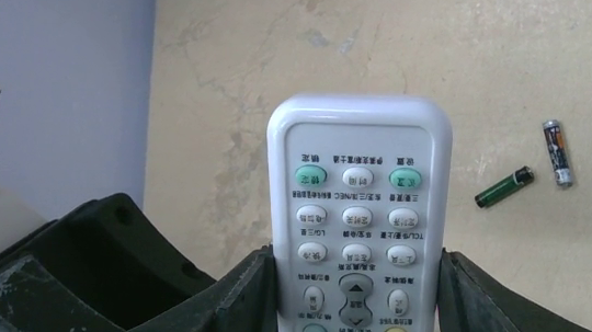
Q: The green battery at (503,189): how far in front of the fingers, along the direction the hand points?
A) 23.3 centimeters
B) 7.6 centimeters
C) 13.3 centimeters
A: C
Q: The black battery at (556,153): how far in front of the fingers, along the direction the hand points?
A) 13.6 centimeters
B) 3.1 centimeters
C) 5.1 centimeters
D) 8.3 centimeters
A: A
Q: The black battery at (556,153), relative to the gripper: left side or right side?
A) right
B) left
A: A
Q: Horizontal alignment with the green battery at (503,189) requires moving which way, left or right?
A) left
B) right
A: B
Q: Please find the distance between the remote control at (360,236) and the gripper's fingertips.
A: 2.2 centimeters
